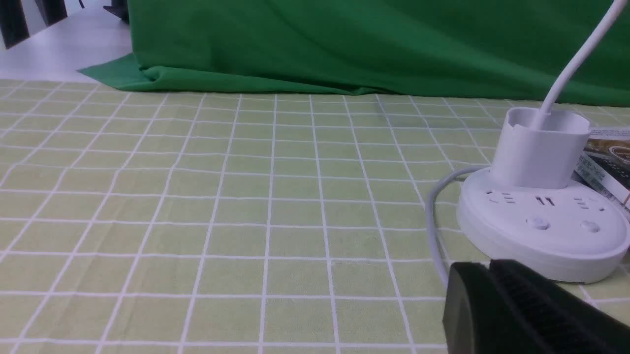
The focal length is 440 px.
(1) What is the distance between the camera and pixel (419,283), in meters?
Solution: 0.328 meters
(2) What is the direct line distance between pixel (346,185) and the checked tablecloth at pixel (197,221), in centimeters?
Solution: 14.6 centimeters
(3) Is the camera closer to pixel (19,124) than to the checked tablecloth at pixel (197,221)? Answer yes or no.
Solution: no
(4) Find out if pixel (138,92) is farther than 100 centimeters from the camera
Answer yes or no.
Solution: no
